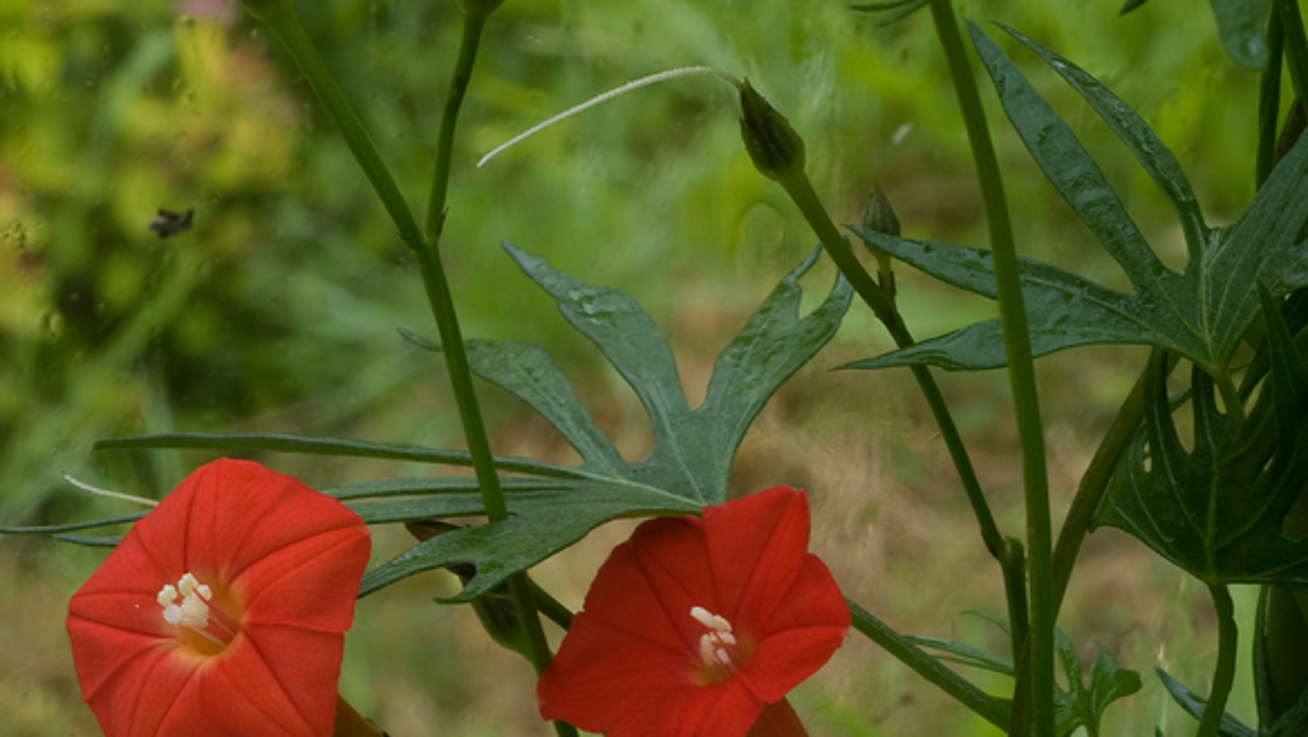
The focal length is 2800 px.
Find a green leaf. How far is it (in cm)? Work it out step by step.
Pixel: (664, 404)
Endpoints: (363, 592), (843, 283)
Apparent size = √((843 - 363)² + (592 - 283)²) = 571 px
Actual size ≈ 4.2 cm
Distance from the camera = focal length × actual size / apparent size = 2800 × 4.2 / 571 = 20.6 cm
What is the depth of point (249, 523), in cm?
19.0
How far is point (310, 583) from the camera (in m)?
0.185
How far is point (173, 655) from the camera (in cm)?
19.4
